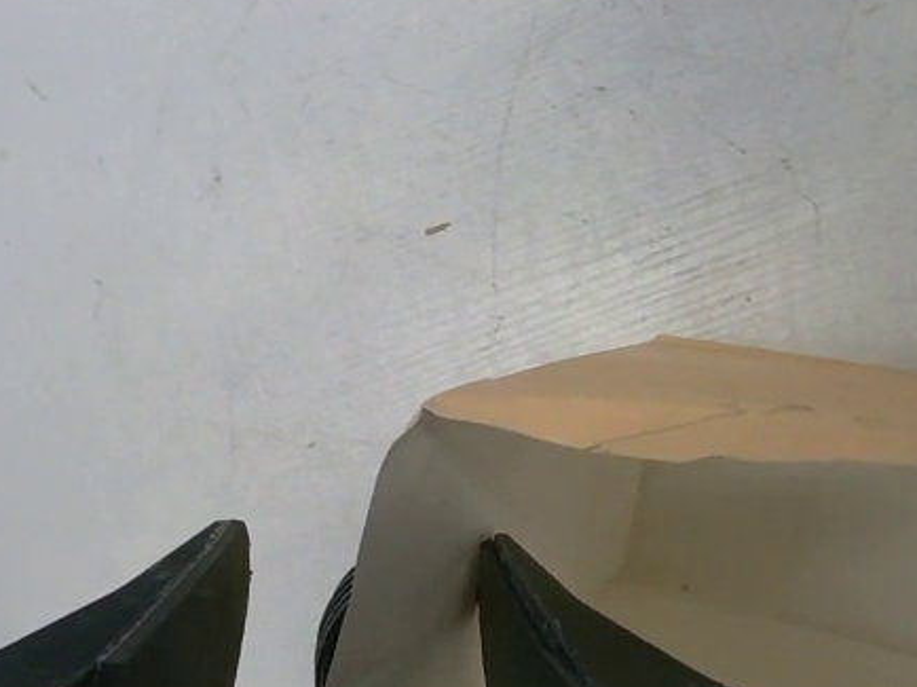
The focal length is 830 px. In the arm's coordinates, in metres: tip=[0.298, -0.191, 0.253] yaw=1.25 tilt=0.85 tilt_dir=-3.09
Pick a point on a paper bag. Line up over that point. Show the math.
Paper bag: at (799, 525)
Where the gripper would land: (594, 437)
Offset right in the image ≈ 0.084 m
Offset up in the image ≈ -0.031 m
Image right, in the arm's axes = (cos(yaw), sin(yaw)) = (cos(1.25), sin(1.25)) = (0.315, 0.949)
Image up, in the arm's axes = (-sin(yaw), cos(yaw)) = (-0.949, 0.315)
Move = offset right × image right + offset up × image up = 0.084 × (0.315, 0.949) + (-0.031) × (-0.949, 0.315) = (0.056, 0.070) m
Target = tip + move = (0.298, -0.191) + (0.056, 0.070) = (0.354, -0.121) m
Length of the move = √(0.056² + 0.070²) = 0.090 m
Lined up before moving (within 0.02 m)? 0.090 ≥ 0.02, so no
